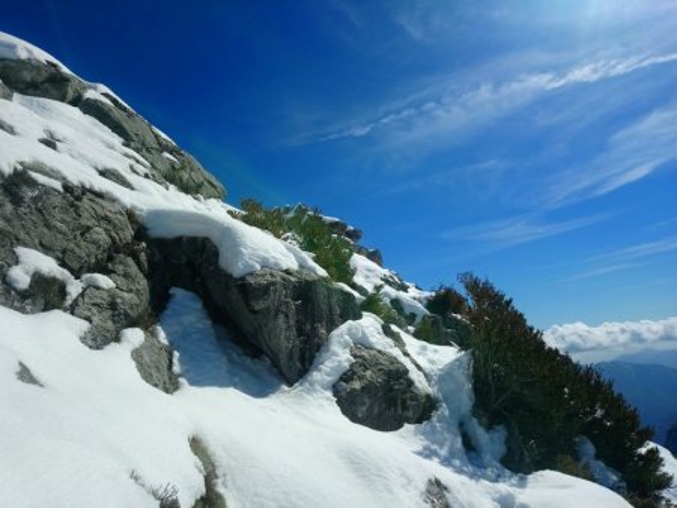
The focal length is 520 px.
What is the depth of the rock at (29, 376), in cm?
600.0
